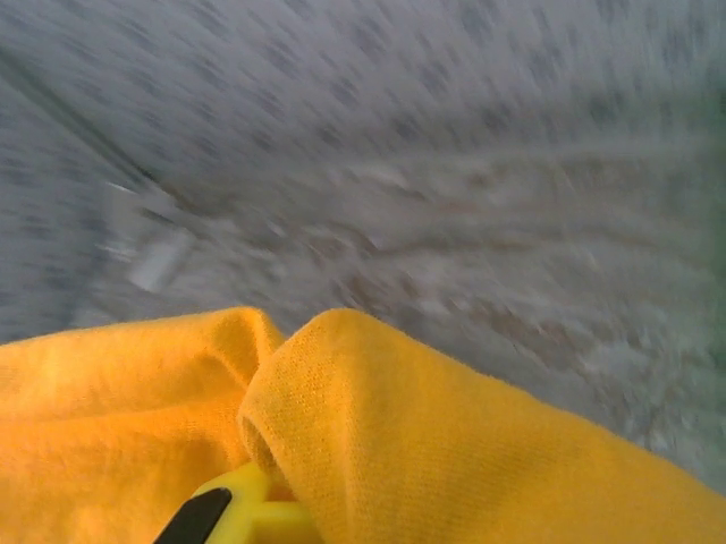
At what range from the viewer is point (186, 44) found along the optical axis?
0.542 meters

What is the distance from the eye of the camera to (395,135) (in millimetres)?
597

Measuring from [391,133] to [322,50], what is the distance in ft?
0.465

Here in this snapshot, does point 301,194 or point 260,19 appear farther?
point 301,194

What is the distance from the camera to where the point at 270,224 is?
63.5 centimetres

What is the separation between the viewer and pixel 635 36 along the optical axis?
40.2 cm

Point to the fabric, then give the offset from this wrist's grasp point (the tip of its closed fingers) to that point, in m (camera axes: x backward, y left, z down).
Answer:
(477,455), offset (0.028, -0.016, -0.008)

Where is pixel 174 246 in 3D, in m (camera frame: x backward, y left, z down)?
(-0.680, 0.293, -0.040)

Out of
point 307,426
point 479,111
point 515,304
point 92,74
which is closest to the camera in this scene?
point 307,426

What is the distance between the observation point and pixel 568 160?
500mm

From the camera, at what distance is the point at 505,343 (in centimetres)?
43.1

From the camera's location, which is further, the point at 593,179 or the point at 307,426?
the point at 593,179

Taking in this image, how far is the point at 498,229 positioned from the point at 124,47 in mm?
530

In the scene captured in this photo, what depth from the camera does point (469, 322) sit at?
0.455 metres

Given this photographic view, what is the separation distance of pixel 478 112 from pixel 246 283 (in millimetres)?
367

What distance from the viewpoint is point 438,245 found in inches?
20.16

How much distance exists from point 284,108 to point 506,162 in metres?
0.304

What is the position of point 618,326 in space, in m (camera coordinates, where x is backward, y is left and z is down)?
(-0.400, -0.231, 0.050)
